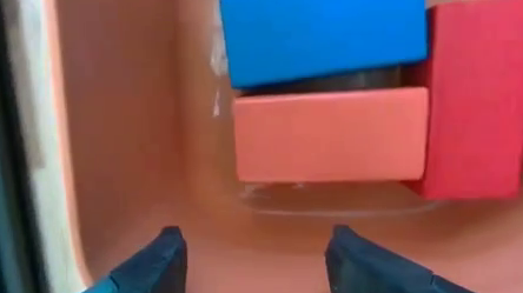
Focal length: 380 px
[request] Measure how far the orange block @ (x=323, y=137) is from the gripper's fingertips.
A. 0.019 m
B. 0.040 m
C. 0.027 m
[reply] B.
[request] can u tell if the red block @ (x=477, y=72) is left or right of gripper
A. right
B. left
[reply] A.
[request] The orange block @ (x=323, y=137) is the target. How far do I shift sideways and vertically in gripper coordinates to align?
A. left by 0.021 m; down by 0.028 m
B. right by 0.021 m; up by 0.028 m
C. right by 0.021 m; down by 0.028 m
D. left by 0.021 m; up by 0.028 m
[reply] B.
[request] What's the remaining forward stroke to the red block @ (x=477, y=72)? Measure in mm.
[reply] 17 mm
